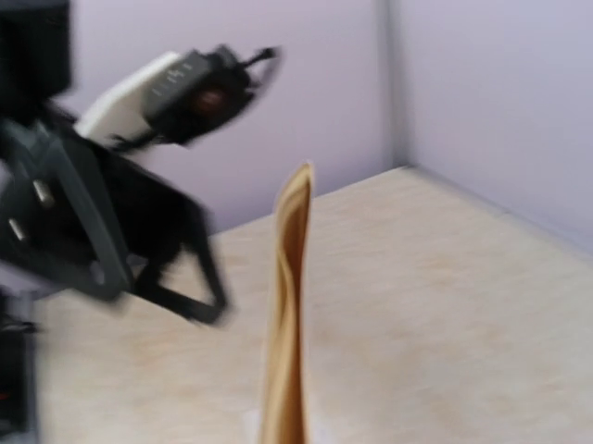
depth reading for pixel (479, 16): 667 millimeters.
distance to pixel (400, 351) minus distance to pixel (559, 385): 84 millimeters.
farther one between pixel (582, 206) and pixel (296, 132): Pixel (296, 132).
